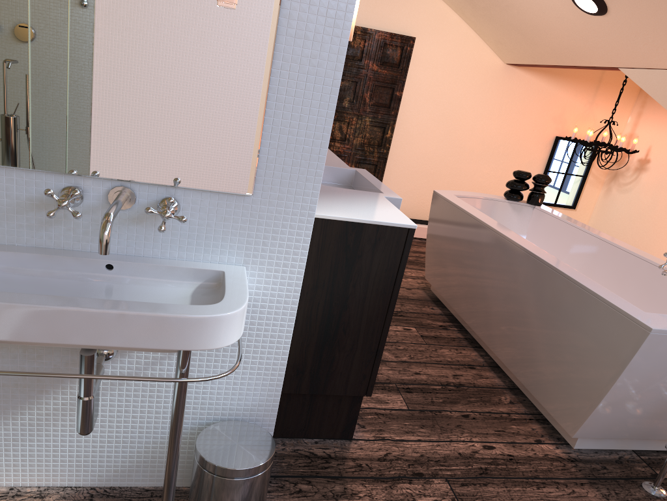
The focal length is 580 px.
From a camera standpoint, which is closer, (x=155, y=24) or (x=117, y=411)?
(x=155, y=24)

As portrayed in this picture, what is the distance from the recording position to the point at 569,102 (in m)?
5.13

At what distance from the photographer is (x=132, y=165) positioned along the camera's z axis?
4.38 ft

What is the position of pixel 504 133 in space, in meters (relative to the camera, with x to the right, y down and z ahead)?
(1.52, -1.25, 5.14)

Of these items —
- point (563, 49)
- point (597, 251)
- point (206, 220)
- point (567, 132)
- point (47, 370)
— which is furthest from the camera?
point (567, 132)

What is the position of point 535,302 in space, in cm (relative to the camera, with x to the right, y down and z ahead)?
(88, 13, 252)

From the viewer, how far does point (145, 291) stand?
1388 millimetres

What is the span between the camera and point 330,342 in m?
1.94

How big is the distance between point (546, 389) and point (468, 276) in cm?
90

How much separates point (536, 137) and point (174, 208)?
458cm

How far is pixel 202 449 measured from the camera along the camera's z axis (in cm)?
154

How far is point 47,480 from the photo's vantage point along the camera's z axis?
1694 millimetres

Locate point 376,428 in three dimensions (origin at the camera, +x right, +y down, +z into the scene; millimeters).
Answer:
(167, 605, 2262)

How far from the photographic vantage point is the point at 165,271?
1.42 metres

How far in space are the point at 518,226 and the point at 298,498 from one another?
265 centimetres

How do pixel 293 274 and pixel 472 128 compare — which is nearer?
pixel 293 274

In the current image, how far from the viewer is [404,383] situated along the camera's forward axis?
103 inches

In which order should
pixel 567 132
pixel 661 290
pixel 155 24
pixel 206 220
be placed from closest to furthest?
pixel 155 24
pixel 206 220
pixel 661 290
pixel 567 132

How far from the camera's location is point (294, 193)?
145cm

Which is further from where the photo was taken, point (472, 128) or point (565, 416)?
point (472, 128)

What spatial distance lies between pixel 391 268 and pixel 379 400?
82cm

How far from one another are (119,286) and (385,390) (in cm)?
146

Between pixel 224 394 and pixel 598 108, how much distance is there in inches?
190
